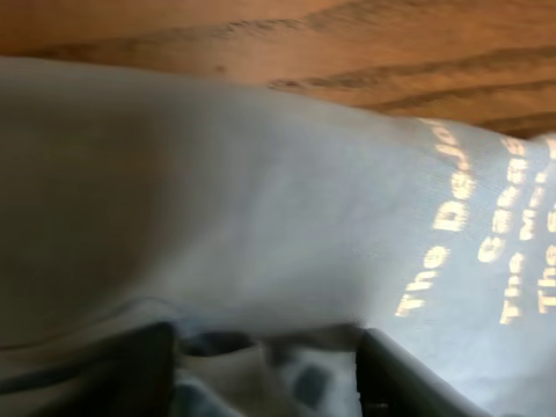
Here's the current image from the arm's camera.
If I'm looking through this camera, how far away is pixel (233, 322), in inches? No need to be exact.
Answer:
About 4 in from the camera.
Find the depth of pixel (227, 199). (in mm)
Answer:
83 mm or so.
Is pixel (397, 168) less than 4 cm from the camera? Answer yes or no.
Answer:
No.
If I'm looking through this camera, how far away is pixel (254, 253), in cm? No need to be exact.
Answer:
About 9 cm from the camera.
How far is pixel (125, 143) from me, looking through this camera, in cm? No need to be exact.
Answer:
Somewhere near 8 cm.
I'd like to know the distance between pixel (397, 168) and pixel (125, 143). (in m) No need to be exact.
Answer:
It comes to 0.06 m.
